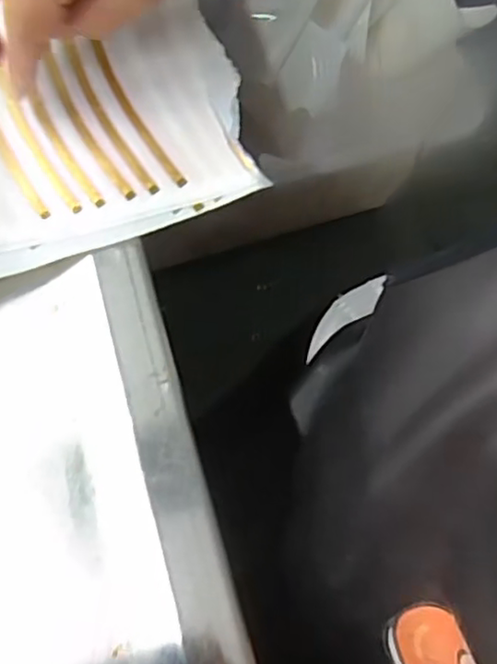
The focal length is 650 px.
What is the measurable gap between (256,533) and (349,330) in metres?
0.14

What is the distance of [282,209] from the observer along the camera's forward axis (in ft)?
3.33

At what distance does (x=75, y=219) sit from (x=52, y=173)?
1.08 inches

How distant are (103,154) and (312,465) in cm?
18.0

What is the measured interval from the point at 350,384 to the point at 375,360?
28mm

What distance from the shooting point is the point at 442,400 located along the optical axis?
0.21 metres

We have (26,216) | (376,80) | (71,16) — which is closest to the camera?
(71,16)

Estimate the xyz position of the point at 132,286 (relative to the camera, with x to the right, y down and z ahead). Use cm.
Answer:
(-5.3, -2.1, 28.7)

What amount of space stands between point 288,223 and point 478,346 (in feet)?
2.81

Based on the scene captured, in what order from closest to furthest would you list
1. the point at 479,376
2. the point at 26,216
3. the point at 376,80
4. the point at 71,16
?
1. the point at 479,376
2. the point at 71,16
3. the point at 26,216
4. the point at 376,80

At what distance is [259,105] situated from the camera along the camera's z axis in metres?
0.84

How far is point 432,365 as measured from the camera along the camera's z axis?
21.9 centimetres

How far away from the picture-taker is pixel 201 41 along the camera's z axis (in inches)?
12.65

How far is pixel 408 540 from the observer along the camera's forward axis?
9.57 inches

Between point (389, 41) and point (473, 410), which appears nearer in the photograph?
point (473, 410)

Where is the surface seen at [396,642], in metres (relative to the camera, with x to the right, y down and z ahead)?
(0.058, 0.125, 0.289)

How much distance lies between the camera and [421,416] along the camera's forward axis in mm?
219

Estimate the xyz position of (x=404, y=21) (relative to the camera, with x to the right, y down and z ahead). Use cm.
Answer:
(21.3, -43.1, 89.8)

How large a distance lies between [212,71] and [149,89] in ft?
0.11

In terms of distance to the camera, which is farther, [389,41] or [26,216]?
[389,41]

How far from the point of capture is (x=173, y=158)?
0.30 metres

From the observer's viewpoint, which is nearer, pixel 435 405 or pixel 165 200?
pixel 435 405

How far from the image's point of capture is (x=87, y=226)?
0.29 metres
